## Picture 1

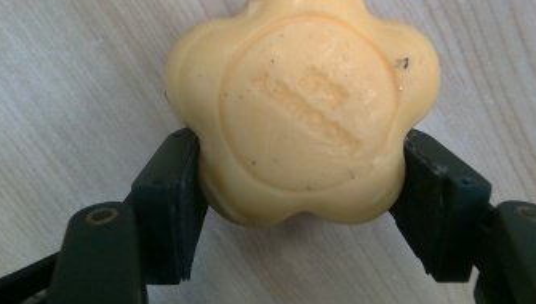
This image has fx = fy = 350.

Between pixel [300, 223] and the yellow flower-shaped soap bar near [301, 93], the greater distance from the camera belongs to pixel [300, 223].
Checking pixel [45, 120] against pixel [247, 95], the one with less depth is pixel [247, 95].
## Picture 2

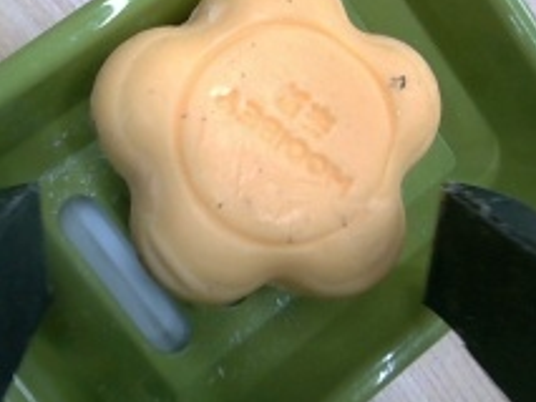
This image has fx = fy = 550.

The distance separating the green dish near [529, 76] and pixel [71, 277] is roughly 102mm.
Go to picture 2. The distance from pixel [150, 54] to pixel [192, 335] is 73mm.
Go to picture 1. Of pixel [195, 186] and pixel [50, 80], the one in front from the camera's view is pixel [195, 186].
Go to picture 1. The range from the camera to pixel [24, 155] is 110mm.
